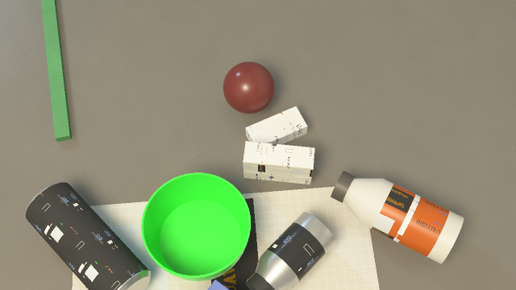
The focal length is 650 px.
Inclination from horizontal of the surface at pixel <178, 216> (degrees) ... 0
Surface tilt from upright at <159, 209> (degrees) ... 11
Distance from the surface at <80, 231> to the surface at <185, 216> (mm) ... 109
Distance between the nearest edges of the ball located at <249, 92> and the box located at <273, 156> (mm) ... 43
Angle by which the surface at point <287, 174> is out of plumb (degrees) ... 0
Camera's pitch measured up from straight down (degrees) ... 25
